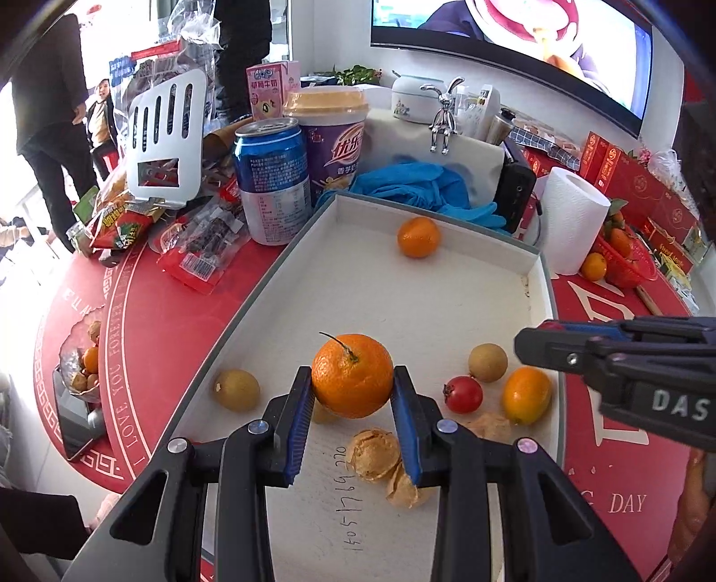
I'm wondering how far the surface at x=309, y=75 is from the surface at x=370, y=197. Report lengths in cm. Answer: roughly 192.3 cm
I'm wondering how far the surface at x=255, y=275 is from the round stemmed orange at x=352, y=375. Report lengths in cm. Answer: roughly 16.4 cm
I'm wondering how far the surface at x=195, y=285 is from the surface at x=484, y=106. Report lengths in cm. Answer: roughly 33.1 cm
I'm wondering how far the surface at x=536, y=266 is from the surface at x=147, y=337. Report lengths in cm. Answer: roughly 35.2 cm
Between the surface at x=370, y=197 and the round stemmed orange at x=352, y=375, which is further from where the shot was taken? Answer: the surface at x=370, y=197
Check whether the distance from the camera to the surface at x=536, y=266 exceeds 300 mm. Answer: no
